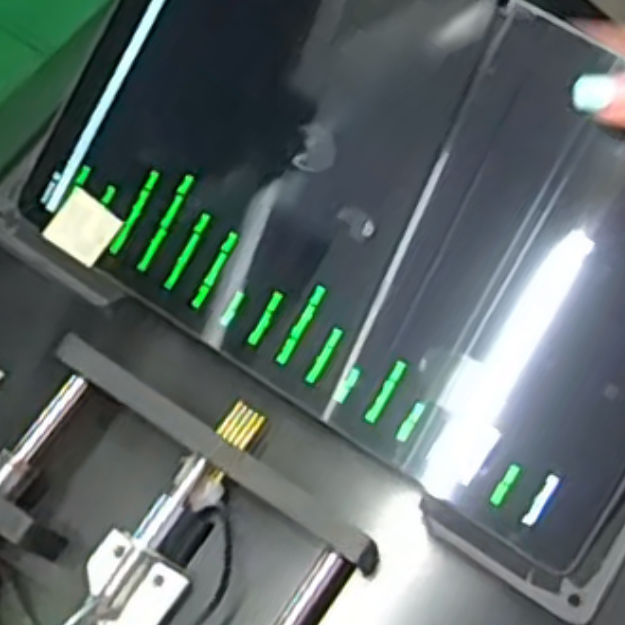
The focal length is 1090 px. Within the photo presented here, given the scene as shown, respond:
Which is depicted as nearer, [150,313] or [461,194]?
[461,194]

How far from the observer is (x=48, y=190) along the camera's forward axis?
44.3 centimetres

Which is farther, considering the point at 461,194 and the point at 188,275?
the point at 188,275

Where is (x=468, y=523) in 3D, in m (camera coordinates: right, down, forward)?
(0.056, 0.074, 0.391)

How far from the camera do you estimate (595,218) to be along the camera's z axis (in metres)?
0.365

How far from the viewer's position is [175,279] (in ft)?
1.385

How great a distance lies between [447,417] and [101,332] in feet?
0.476

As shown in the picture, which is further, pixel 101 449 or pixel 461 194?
pixel 101 449

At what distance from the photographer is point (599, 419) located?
0.371 metres

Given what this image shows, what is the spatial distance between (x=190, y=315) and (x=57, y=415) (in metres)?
0.059

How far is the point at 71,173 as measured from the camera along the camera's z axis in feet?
1.444

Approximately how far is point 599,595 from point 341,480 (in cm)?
10.4

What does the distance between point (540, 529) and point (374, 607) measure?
0.069 m

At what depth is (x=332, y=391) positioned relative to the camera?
0.404 metres

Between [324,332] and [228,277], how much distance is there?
0.044 metres

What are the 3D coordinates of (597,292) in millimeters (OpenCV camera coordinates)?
(98, -7, 368)

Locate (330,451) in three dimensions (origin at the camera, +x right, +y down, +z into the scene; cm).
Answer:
(0.7, 5.3, 42.6)

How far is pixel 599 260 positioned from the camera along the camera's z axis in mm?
367

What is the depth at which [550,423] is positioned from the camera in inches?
14.85

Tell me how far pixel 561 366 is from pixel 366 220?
0.087 meters

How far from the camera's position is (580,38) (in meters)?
0.362
